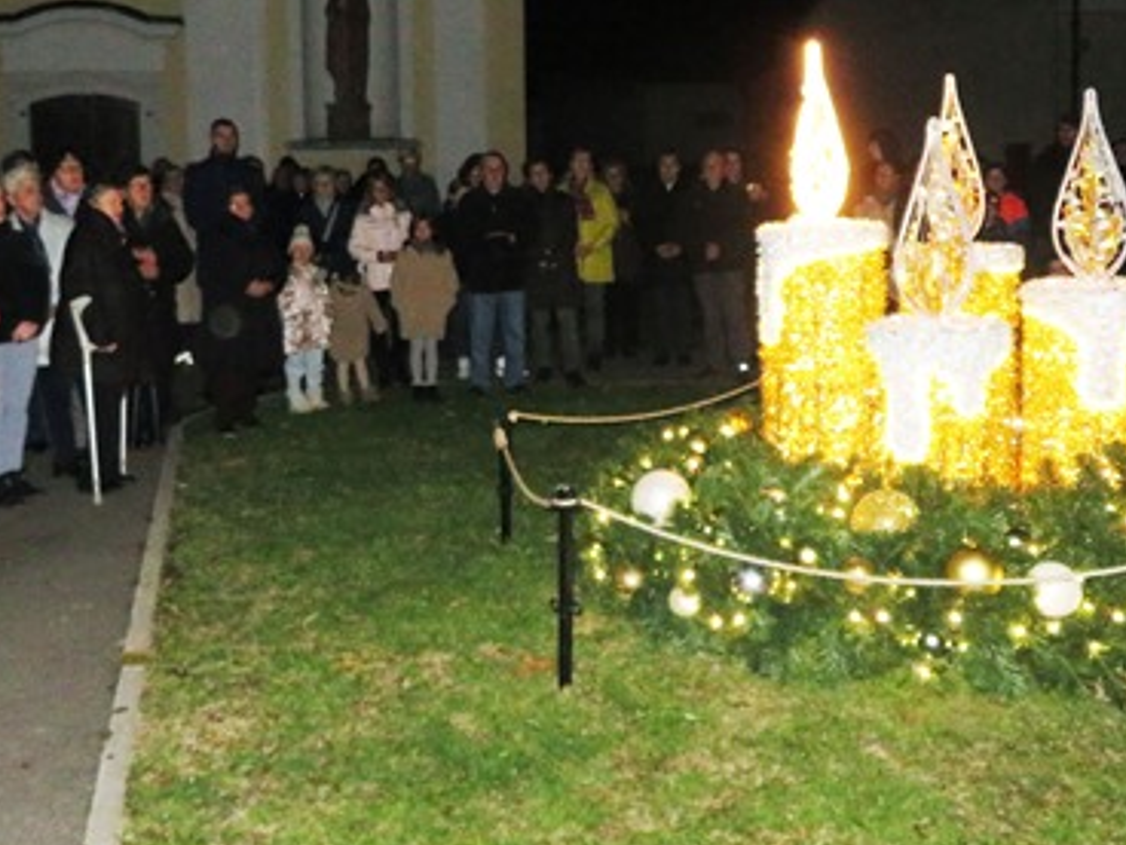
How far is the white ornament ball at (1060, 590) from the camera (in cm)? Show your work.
Edge pixels: (1055, 561), (1055, 620)
Physical size ≈ 21.9 cm
Size in the image = 620 - 561 = 59 px
Focal length ≈ 1680 px
Depth = focal length × physical size / size in the image = 1680 × 21.9 / 59 = 623.6 cm
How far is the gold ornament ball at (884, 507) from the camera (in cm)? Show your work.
Edge pixels: (851, 511), (919, 511)
Physical size ≈ 27.4 cm
Size in the image = 919 - 851 = 68 px
Depth = focal length × physical size / size in the image = 1680 × 27.4 / 68 = 676.9 cm
